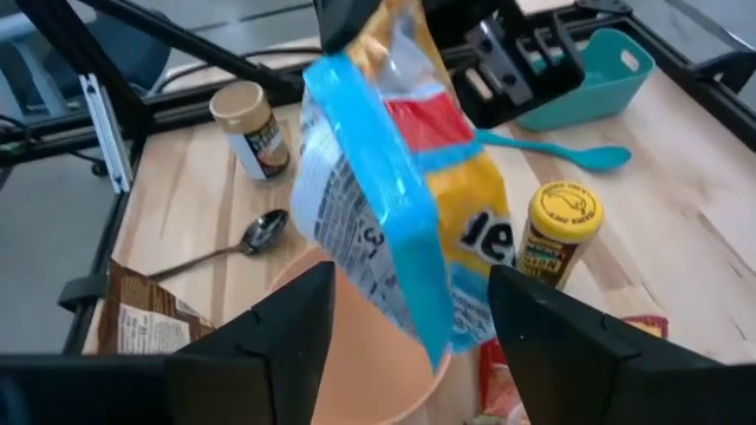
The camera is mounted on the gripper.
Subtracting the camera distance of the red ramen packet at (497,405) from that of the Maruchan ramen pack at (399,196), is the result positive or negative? negative
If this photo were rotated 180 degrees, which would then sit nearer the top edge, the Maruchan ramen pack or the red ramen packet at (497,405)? the red ramen packet
